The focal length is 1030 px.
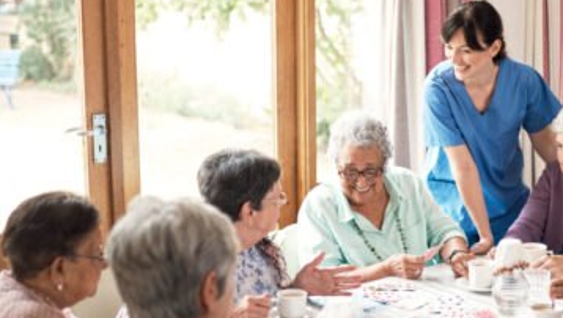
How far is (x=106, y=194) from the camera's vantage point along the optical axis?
3.78 m

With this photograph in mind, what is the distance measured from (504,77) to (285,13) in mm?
995

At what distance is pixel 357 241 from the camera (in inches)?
125

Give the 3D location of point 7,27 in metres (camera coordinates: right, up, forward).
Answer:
(-0.90, 0.43, 3.52)

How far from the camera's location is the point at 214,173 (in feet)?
8.80

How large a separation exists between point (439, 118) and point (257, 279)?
131cm

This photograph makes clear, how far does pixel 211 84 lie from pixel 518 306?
73.2 inches

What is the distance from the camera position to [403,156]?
4.68m

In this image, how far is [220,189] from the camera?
267cm

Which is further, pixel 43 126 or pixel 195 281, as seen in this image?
pixel 43 126

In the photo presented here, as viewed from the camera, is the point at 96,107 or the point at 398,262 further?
the point at 96,107

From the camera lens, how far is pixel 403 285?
9.63 feet

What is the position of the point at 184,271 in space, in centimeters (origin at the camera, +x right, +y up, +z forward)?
(-15, -18, 166)

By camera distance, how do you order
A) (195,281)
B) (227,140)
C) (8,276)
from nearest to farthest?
(195,281)
(8,276)
(227,140)

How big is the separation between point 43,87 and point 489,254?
1605mm

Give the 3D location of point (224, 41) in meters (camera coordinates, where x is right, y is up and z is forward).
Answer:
(-0.22, 0.46, 4.16)

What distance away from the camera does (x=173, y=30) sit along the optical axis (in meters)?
3.98

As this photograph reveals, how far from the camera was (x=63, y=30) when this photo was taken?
3.64 m

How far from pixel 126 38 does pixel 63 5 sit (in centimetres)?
25

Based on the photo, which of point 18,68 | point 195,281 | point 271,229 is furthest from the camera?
point 18,68

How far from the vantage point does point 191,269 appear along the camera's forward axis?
5.44 ft

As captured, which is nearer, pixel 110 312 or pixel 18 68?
pixel 110 312

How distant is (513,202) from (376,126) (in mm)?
1059
